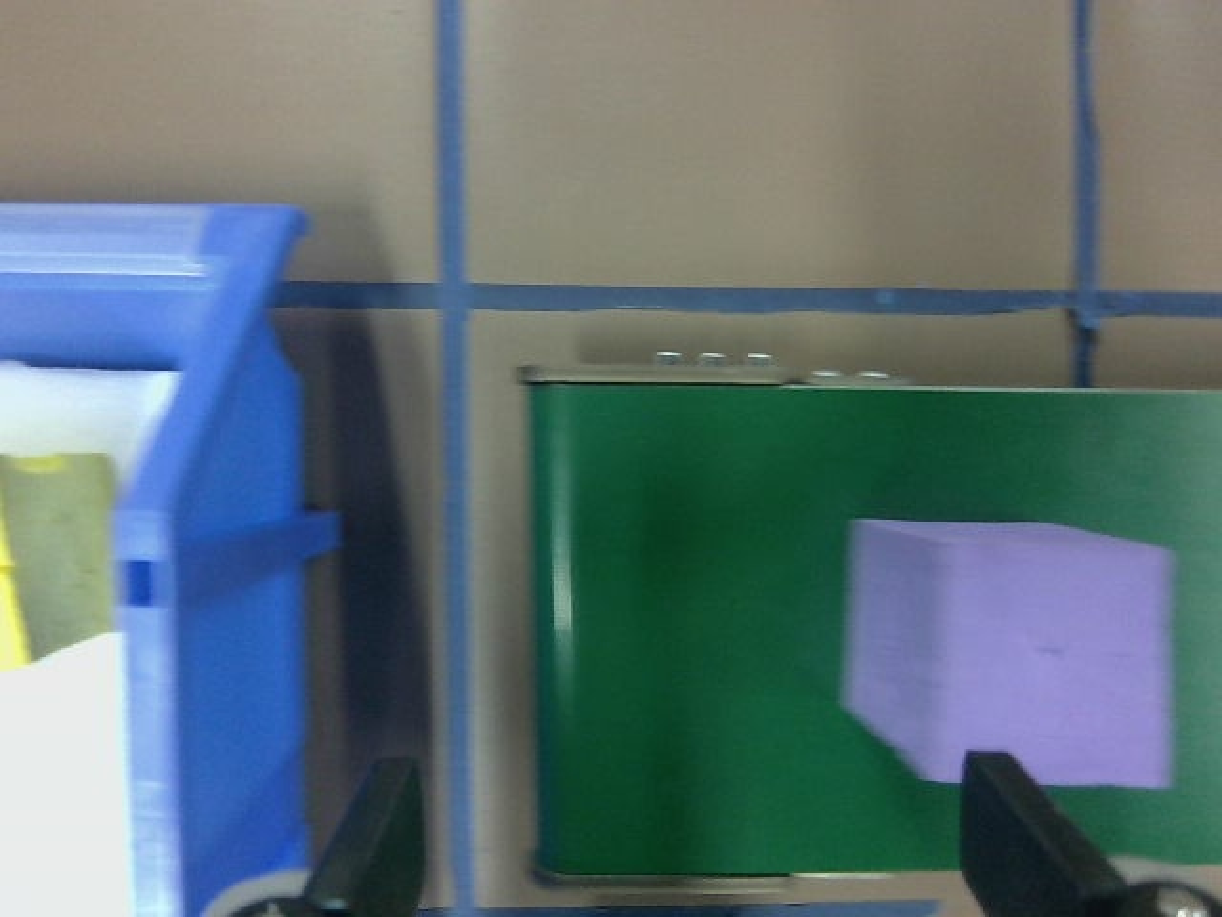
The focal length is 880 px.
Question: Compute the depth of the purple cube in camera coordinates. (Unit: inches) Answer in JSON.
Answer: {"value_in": 9.4}

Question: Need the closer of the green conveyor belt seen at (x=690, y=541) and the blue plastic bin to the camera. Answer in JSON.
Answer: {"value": "blue plastic bin"}

